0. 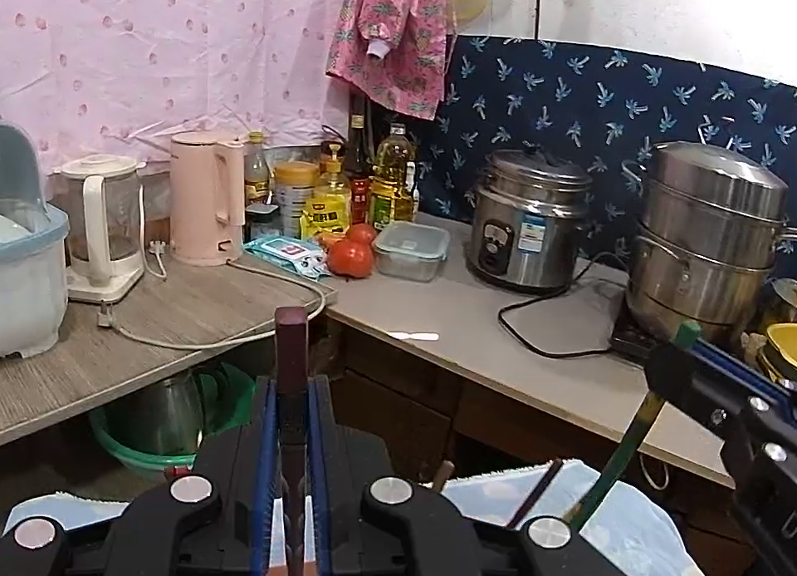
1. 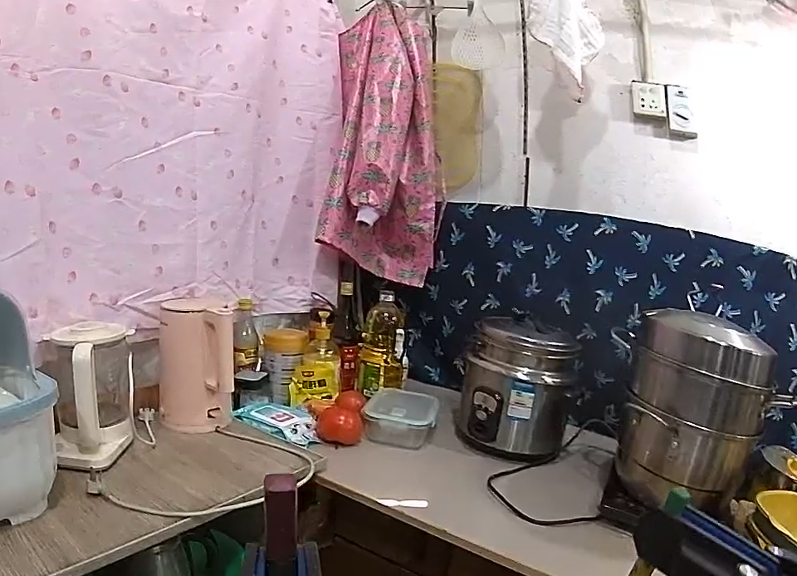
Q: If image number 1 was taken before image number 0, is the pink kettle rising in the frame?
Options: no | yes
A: yes
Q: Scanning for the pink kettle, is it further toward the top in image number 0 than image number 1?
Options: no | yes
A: yes
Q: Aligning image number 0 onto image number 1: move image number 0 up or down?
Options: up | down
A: down
